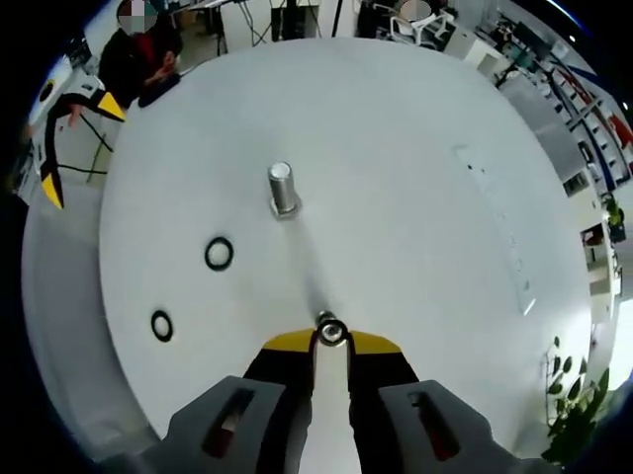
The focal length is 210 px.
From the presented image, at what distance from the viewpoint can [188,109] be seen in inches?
9.71

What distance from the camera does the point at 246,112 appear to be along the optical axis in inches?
9.75

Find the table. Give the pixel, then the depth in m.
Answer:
(397,148), 0.248 m

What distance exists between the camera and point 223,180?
21.4 cm

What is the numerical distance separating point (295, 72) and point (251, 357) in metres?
0.432

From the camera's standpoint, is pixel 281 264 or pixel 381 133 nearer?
pixel 281 264

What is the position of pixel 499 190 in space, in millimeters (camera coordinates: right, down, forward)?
(298, -87, 254)

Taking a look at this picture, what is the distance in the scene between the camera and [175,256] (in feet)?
0.611

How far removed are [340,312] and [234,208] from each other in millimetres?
150

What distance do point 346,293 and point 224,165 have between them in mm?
201

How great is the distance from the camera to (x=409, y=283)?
0.656ft

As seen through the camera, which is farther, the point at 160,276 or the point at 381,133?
the point at 381,133

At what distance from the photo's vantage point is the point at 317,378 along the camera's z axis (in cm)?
16.7

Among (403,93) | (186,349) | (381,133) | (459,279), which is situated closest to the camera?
(186,349)

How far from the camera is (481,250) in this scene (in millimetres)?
220

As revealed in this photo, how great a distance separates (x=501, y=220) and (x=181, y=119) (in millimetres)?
532

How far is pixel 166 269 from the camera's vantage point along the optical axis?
181mm

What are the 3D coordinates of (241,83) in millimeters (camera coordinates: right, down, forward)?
(-143, -276, 269)
